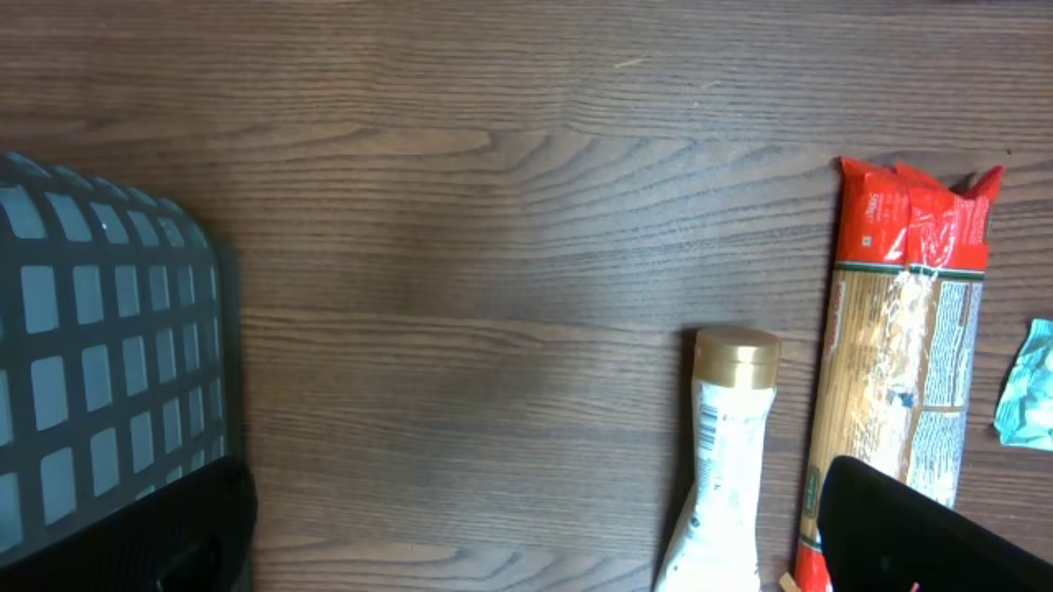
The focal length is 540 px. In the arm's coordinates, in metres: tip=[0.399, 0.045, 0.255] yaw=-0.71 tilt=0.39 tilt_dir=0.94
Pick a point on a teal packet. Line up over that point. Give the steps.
Teal packet: pixel (1025, 405)
Where the gripper would land: (540, 322)
Error right in the image ≈ 0.319 m
Error up in the image ≈ -0.049 m
Image right, in the arm's axes = (cos(yaw), sin(yaw)) = (cos(-0.71), sin(-0.71)) = (0.758, -0.652)
Image up, in the arm's axes = (-sin(yaw), cos(yaw)) = (0.652, 0.758)
Move = error right · image right + error up · image up = 0.319 · (0.758, -0.652) + (-0.049) · (0.652, 0.758) = (0.210, -0.245) m
Target = tip + move = (0.399, 0.045) + (0.210, -0.245) = (0.609, -0.200) m
Distance to move = √(0.210² + (-0.245)²) = 0.323 m
Already lined up (within 0.02 m)? 0.323 ≥ 0.02, so no
